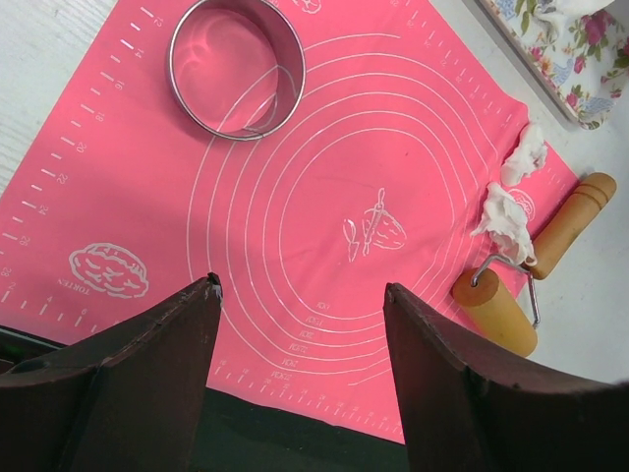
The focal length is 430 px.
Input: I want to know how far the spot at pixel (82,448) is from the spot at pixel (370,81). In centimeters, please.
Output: Approximately 26.6 cm
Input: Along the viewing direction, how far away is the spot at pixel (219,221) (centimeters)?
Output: Approximately 26.5 cm
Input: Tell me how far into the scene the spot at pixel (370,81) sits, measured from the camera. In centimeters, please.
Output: Approximately 28.1 cm
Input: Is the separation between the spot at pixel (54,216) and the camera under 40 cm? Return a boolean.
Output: True
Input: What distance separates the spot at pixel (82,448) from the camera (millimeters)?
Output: Approximately 64 mm
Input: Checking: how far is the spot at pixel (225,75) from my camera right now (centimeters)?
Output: Approximately 24.2 cm
